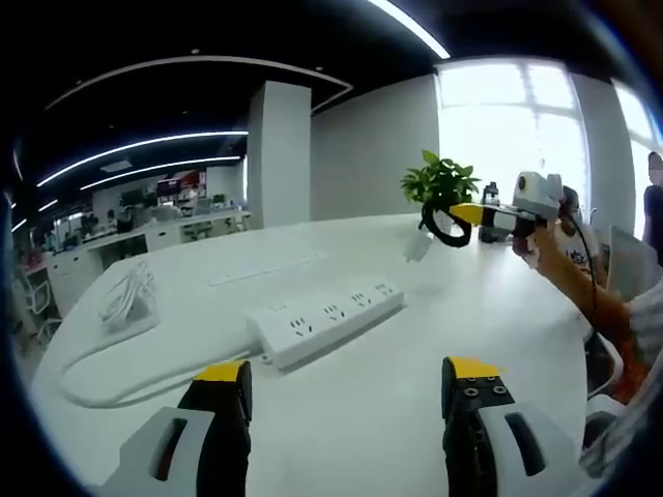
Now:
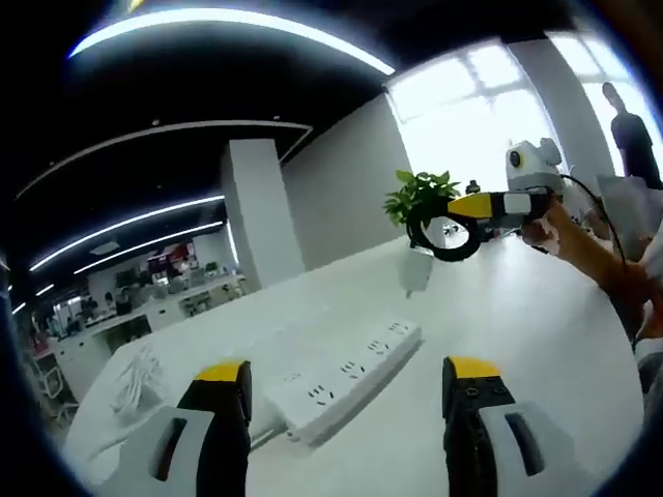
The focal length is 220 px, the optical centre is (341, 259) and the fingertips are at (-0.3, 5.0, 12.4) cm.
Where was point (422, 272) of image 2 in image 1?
[422, 246]
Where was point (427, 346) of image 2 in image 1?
[408, 311]
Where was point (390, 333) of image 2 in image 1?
[374, 291]
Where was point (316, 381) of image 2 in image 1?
[299, 314]
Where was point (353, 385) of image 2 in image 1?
[332, 325]
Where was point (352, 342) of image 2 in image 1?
[339, 290]
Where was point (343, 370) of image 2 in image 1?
[325, 310]
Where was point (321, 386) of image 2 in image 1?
[303, 319]
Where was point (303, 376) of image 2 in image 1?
[288, 308]
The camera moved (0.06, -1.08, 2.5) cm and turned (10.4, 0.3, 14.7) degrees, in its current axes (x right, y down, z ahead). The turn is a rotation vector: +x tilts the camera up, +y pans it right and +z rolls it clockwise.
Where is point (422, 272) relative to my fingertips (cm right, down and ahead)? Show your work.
Same point in image 1: (422, 246)
Lens distortion: small
Without the rotation = (422, 246) rotated by (-10.4, -0.3, -14.7) degrees = (420, 266)
Parallax in y = 266 - 272 = -6 px, too small to triangulate
Estimated depth ~ 23.2 cm
Right of the camera ~ 9.0 cm
Down from the camera ~ 1.4 cm
From the fingertips = (right, down, depth) - fingertips = (9.0, 1.4, 23.2) - (-0.3, 5.0, 12.4) = (9.3, -3.6, 10.8) cm
Is that point where the fingertips would close? no
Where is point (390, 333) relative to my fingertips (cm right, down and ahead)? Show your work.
Same point in image 1: (374, 291)
Lens distortion: too large to triangulate
Estimated depth ~ 25.8 cm
Right of the camera ~ 6.1 cm
Down from the camera ~ 9.2 cm
From the fingertips = (right, down, depth) - fingertips = (6.1, 9.2, 25.8) - (-0.3, 5.0, 12.4) = (6.4, 4.2, 13.4) cm
Is that point where the fingertips would close? no
